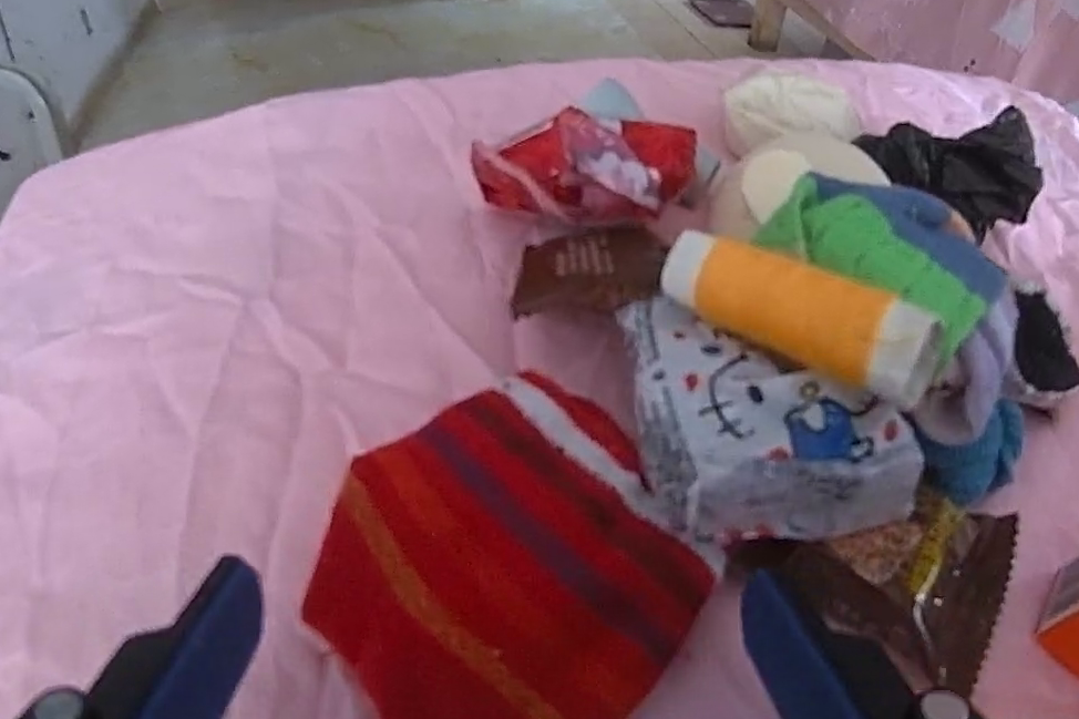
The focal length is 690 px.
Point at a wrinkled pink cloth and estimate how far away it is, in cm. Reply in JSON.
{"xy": [203, 315], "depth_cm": 18.4}
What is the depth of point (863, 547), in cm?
12.1
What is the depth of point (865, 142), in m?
0.19
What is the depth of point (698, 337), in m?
0.13
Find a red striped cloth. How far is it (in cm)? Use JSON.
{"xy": [504, 589], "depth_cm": 11.8}
